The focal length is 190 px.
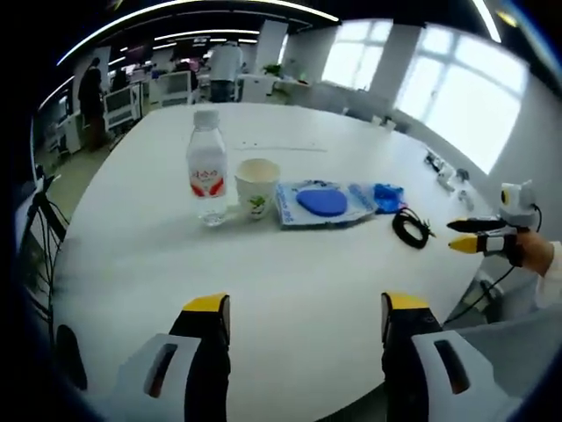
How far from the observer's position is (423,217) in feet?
1.468

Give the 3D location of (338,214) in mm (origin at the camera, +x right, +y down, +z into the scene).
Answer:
(75, -4, 352)

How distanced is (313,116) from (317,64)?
435.0cm

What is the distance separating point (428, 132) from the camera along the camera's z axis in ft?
6.053

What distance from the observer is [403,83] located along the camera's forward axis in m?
1.930

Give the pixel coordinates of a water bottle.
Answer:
(207, 169)

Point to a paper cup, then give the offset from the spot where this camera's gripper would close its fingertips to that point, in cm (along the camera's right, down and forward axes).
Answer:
(256,187), offset (-5.6, -9.1, 12.7)

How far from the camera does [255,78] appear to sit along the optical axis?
2.299 m

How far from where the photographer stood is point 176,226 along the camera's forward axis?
0.830 ft

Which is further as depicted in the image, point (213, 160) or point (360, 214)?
point (360, 214)

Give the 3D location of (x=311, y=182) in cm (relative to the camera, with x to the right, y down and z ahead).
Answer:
(2.7, -7.5, 40.5)

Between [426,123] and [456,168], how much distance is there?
2.433ft

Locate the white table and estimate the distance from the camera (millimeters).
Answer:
(290, 264), 262 millimeters

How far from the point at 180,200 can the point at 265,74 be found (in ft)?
11.975

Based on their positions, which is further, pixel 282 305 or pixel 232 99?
pixel 232 99

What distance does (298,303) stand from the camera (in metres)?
0.221

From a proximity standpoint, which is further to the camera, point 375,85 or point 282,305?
point 375,85

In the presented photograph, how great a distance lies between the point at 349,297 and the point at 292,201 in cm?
19.5

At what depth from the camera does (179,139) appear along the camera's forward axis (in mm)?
450

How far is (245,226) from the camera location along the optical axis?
0.952 feet
